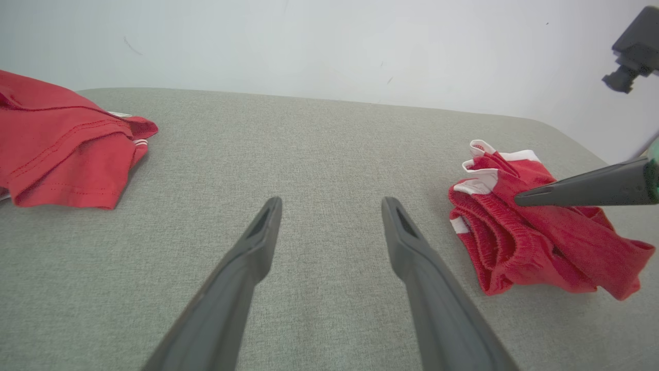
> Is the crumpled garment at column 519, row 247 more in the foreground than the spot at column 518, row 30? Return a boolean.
true
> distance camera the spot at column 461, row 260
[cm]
around 23.6 cm
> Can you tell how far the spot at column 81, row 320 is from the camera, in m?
around 0.157 m
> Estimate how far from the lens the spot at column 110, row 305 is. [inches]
around 6.5 in
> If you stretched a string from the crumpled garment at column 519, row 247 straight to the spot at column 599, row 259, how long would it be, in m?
around 0.052 m
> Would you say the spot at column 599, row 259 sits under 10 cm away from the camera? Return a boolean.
false
